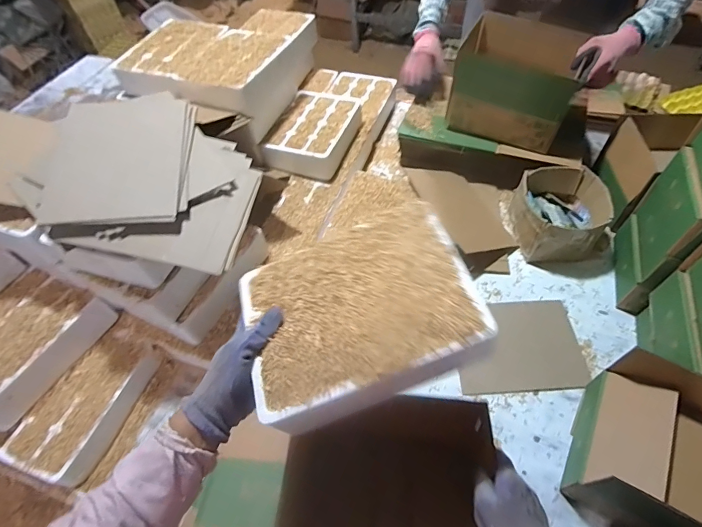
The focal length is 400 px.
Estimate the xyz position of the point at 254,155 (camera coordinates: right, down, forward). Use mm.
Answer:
(-230, -259, 957)

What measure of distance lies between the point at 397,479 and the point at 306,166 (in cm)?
70.3

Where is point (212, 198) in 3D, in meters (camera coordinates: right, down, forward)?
(-0.211, -0.099, 0.613)

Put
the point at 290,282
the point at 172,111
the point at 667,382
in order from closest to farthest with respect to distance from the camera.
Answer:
the point at 290,282, the point at 667,382, the point at 172,111

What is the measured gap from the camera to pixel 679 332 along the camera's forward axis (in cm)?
60.5

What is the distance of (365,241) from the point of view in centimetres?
45.2

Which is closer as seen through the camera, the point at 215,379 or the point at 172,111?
the point at 215,379

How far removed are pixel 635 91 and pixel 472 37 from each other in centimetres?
151.6

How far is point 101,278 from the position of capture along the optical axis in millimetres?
665

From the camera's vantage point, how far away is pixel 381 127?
3.905 feet

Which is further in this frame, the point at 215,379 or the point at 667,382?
the point at 667,382

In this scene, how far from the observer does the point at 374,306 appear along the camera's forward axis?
0.41 metres

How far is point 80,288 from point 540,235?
0.88 meters

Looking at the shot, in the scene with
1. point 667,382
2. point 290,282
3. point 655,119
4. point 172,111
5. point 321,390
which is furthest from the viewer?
point 655,119

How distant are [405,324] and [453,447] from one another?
0.33m

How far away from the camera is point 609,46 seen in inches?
30.98

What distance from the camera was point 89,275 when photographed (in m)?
0.67

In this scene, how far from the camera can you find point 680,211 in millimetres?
647

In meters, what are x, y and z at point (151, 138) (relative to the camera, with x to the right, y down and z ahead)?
(-0.383, -0.240, 0.777)

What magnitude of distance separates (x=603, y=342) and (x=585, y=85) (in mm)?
517

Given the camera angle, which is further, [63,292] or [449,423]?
[63,292]

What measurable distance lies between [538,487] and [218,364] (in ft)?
1.80

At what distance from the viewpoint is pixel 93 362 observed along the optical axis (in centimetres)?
72.7
